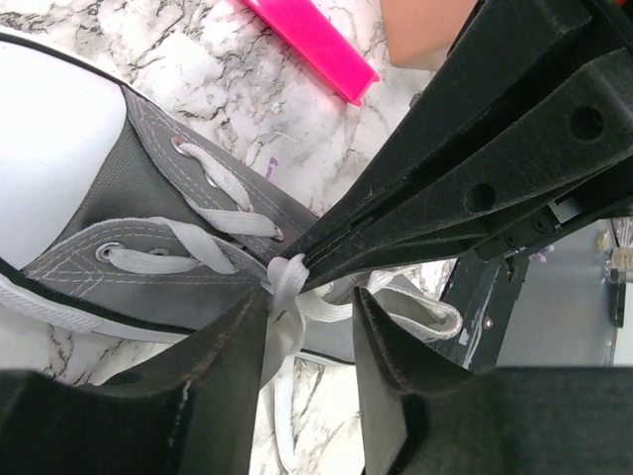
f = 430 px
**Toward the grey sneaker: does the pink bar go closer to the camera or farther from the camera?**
Closer.

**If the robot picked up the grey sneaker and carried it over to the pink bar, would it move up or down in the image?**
Up.

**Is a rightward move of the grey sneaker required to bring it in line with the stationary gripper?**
Yes.

